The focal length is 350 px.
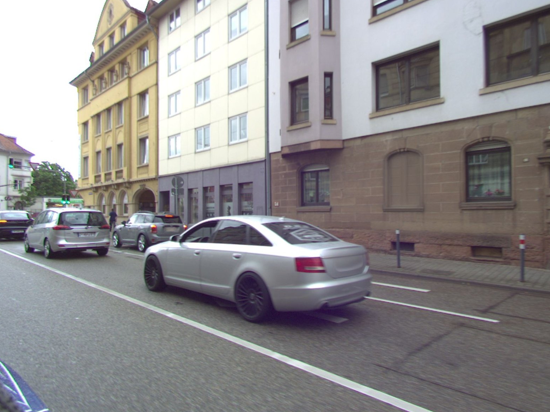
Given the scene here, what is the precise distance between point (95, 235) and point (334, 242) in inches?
380

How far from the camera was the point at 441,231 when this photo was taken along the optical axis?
10.5m

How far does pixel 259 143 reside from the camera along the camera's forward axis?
16326mm

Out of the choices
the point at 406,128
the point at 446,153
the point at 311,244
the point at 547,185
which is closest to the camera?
the point at 311,244

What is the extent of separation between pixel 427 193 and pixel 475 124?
7.73ft

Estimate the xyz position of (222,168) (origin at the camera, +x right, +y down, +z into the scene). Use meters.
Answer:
(-2.65, -1.87, 18.26)

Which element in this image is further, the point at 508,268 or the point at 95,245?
the point at 95,245

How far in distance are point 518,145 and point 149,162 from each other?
70.6ft

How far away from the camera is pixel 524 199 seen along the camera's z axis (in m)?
8.99

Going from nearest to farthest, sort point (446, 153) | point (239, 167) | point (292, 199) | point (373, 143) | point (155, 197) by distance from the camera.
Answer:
point (446, 153)
point (373, 143)
point (292, 199)
point (239, 167)
point (155, 197)

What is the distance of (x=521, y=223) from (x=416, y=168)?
368 centimetres

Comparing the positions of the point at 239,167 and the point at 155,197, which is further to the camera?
the point at 155,197

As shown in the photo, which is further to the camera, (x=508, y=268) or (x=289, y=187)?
(x=289, y=187)

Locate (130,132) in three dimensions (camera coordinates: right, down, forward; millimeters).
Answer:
(-10655, -5332, 26594)

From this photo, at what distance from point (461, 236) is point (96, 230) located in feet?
37.5

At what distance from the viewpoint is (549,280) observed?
7.30 meters

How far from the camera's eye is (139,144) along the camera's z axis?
25852mm

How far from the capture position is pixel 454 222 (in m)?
10.3

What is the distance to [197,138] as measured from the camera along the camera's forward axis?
20412mm

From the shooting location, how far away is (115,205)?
98.5 ft

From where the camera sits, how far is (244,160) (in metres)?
17.1

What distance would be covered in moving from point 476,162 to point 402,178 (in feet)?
7.87

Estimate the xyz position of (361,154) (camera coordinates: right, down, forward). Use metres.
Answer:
(3.14, -1.81, 12.57)
